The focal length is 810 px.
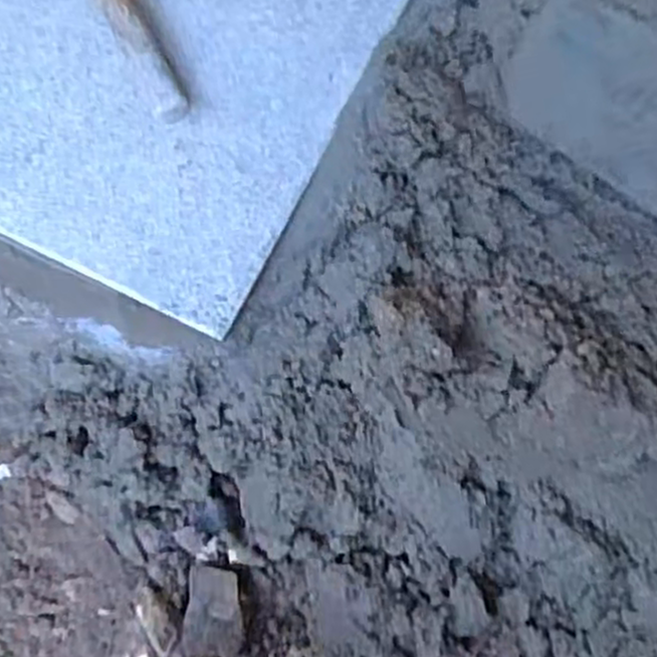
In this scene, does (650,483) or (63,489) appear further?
(63,489)

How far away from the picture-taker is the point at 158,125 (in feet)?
1.61

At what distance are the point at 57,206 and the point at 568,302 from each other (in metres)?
0.31

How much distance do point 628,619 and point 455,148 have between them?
29.5 centimetres

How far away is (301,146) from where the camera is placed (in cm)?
49.4

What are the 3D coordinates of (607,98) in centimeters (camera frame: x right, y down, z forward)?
(17.5, -14.4, 49.8)

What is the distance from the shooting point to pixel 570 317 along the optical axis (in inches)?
18.11

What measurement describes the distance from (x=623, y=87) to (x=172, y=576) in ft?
1.34

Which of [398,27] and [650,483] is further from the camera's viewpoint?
[398,27]

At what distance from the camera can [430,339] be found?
0.43 metres

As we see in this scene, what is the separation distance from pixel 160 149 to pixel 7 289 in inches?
4.81

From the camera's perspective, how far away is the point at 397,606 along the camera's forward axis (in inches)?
18.34

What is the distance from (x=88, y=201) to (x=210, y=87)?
10.4 centimetres

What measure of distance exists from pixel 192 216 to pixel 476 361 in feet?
0.62

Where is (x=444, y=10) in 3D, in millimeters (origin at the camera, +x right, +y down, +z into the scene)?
(76, -209, 522)

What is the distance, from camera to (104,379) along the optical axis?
18.94 inches

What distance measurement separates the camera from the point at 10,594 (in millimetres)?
502

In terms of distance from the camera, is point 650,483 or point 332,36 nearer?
point 650,483

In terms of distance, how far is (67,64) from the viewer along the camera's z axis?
0.51 metres

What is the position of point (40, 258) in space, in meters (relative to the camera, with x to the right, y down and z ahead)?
(-0.167, -0.041, 0.472)

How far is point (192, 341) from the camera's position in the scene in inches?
18.61
